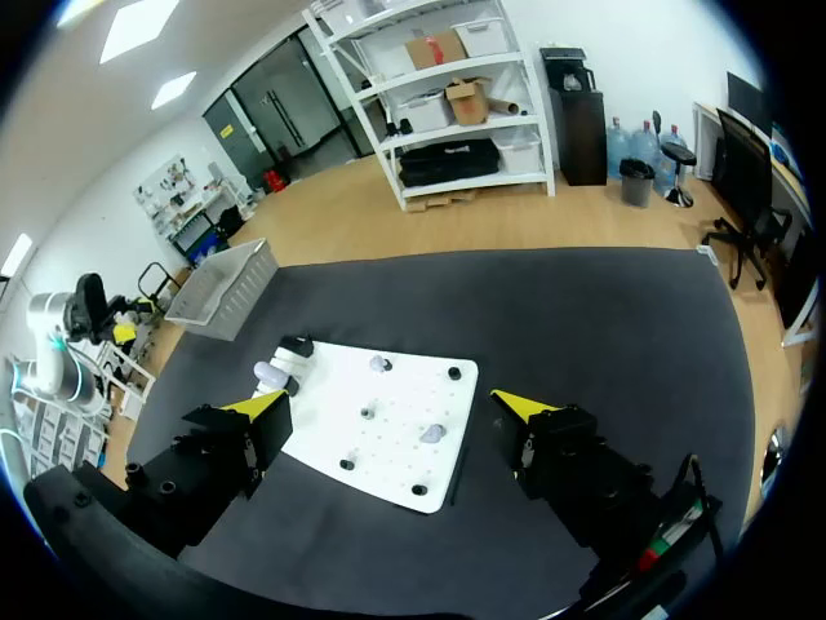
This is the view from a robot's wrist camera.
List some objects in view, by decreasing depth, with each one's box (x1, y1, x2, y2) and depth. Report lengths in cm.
- black bag: [217, 207, 244, 240], 399.0 cm
- black bag: [400, 138, 499, 187], 178.0 cm
- white metal shelf: [403, 170, 547, 199], 166.4 cm
- white plastic bin: [492, 129, 542, 174], 145.6 cm
- white plastic bin: [399, 88, 453, 133], 138.7 cm
- white metal shelf: [379, 112, 538, 152], 131.4 cm
- cardboard box: [445, 78, 489, 125], 121.1 cm
- gray plastic basket: [165, 239, 277, 341], 65.5 cm
- white perforated board: [270, 341, 479, 513], 25.9 cm

